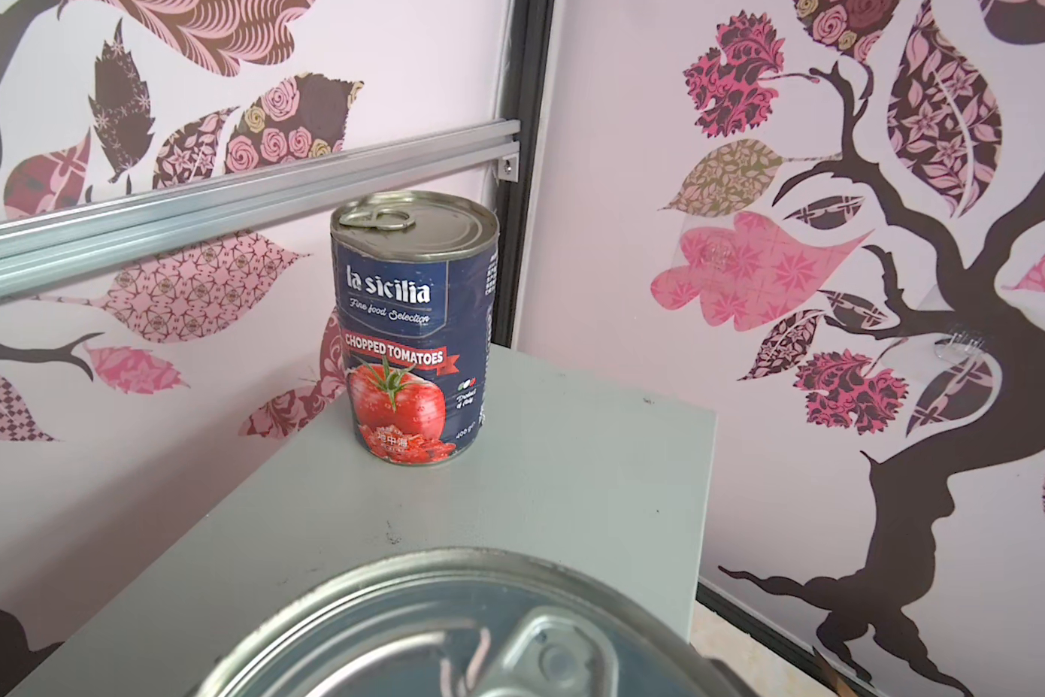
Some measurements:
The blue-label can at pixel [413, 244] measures 6.7cm across.
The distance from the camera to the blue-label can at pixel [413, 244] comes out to 20.5cm.
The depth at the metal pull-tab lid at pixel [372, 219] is 22.2cm.
